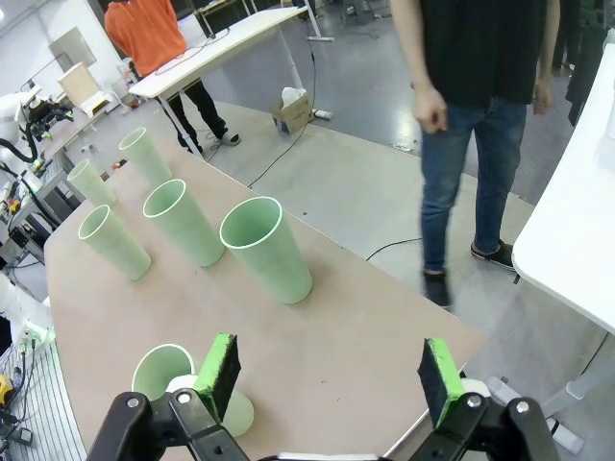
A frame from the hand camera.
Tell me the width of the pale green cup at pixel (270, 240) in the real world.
Around 7.4cm
